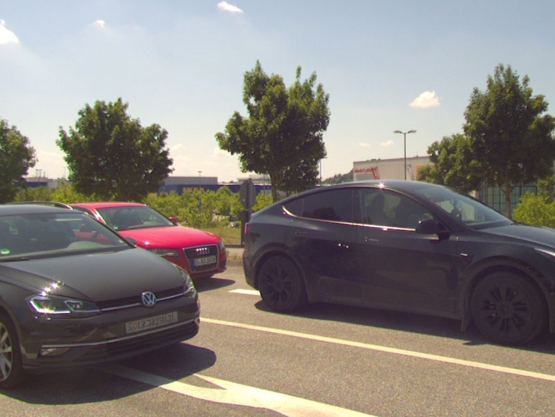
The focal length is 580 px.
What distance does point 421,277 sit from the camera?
6083mm

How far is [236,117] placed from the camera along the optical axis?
28.9 metres

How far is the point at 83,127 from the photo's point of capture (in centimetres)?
3827

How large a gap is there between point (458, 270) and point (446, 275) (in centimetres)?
21

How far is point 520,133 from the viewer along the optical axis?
29.8 m

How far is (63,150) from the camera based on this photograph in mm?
38519

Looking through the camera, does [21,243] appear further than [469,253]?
Yes

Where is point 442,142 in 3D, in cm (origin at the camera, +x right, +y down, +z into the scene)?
(1110, -428, 3802)

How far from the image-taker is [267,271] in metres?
7.29

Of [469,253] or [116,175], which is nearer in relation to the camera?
[469,253]

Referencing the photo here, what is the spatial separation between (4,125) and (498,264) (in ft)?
144

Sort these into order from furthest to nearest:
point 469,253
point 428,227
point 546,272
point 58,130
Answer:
point 58,130, point 428,227, point 469,253, point 546,272

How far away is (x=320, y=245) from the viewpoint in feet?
22.6

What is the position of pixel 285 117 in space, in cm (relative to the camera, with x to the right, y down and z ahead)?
(42, -427, 2797)

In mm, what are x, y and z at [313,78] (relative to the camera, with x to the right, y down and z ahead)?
(1900, -6516, 29711)

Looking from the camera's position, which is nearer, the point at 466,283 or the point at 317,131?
the point at 466,283

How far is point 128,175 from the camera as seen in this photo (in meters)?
38.3

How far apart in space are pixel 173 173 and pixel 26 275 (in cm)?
3540

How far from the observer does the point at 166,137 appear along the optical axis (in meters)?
40.3

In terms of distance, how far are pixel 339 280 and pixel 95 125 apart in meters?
33.7

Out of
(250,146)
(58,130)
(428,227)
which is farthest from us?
(58,130)

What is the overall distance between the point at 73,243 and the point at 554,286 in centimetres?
492

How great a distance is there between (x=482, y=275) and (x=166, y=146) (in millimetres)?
36160
